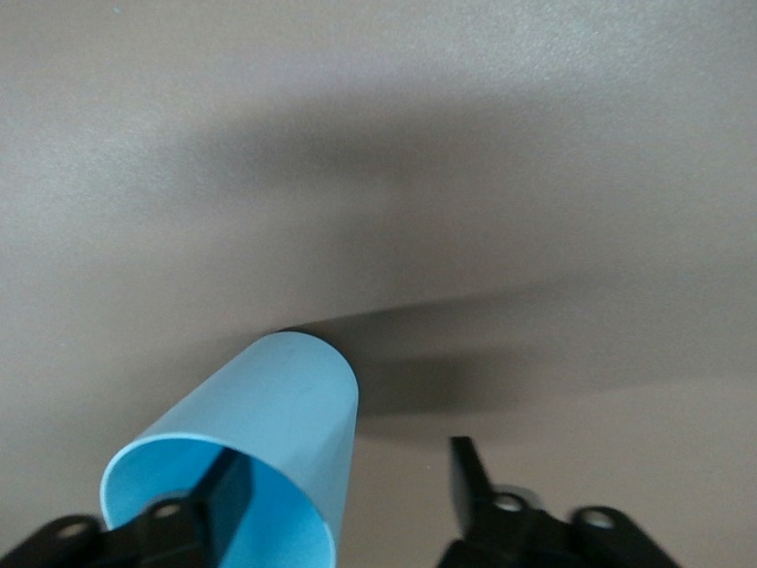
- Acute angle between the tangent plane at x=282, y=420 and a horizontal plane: 81°
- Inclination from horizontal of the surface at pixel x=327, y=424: 82°
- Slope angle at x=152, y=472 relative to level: 88°
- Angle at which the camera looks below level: 65°
